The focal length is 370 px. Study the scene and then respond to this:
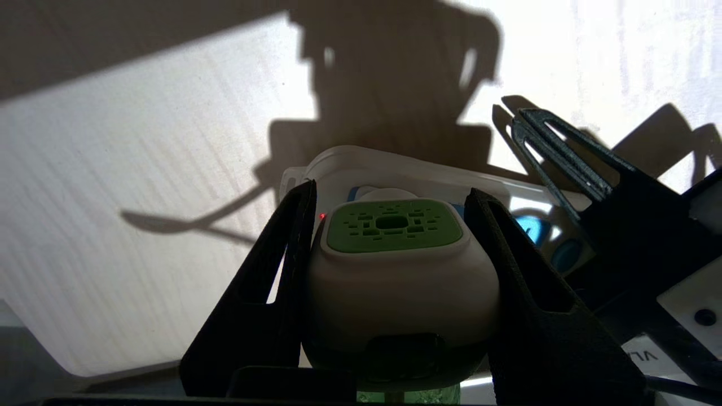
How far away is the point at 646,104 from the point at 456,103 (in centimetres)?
10.2

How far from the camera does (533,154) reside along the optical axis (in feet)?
0.66

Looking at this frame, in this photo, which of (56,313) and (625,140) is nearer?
(625,140)

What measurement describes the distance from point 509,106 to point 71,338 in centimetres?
32.6

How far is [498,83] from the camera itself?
18.8 centimetres

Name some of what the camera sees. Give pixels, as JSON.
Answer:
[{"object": "small red light", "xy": [321, 215]}]

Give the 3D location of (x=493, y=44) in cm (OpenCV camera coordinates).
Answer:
(6.5, -8.3, 18.0)

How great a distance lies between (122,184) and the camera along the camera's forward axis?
210mm

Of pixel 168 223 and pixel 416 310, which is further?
pixel 168 223

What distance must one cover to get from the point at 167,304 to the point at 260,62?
17.1cm

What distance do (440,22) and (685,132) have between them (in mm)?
150

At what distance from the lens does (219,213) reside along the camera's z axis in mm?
218

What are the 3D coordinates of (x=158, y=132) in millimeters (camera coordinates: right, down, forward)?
(-111, -43, 198)

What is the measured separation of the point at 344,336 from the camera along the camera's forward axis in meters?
0.08

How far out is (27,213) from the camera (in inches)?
8.57

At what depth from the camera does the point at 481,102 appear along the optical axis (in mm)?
193

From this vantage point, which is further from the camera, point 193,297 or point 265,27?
point 193,297

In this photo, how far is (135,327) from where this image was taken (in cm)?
25.5
